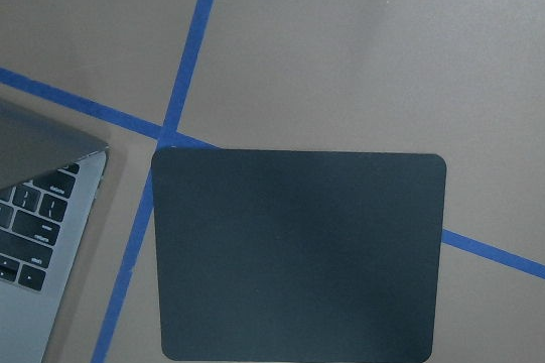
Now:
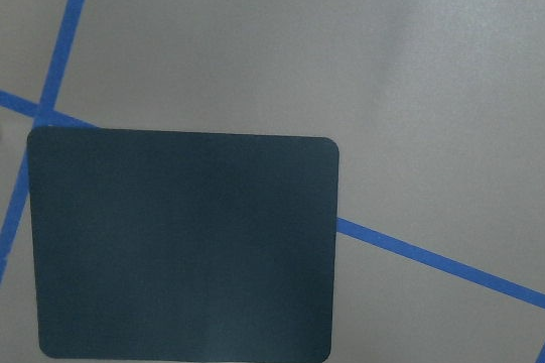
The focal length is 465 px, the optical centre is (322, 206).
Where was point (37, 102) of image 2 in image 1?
[161, 125]
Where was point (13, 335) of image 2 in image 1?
[137, 340]
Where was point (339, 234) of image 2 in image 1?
[444, 244]
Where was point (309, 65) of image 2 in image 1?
[421, 84]
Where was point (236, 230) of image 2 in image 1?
[346, 242]
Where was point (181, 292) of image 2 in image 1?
[294, 300]
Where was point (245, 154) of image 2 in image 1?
[357, 171]
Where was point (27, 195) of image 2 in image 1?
[151, 211]
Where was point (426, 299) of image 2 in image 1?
[523, 304]
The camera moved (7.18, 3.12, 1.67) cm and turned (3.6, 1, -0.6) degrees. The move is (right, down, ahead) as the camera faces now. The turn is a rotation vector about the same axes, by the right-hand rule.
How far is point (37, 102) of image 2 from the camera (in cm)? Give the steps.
In image 1: (161, 125)
Lens distortion: small
With the camera's turn undone = (161, 125) rotated by (-3.6, -1, 0.6) degrees = (154, 153)
Disparity in x = 154 - 37 = 117 px
Pixels from centre = 154 - 322 = -168 px
Depth = (focal length * move right - pixels from centre * move ahead) / disparity = (465 * 7.18 - (-168) * 1.67) / 117 = (3338.7 - (-280.56)) / 117 = 3619.26 / 117 = 30.9 cm
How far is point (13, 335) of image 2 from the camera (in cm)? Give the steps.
In image 1: (137, 340)
Lens distortion: small
With the camera's turn undone = (137, 340) rotated by (-3.6, -1, 0.6) degrees = (122, 371)
Disparity in x = 122 - 13 = 109 px
Pixels from centre = 122 - 322 = -200 px
Depth = (focal length * move right - pixels from centre * move ahead) / disparity = (465 * 7.18 - (-200) * 1.67) / 109 = (3338.7 - (-334)) / 109 = 3672.7 / 109 = 33.7 cm
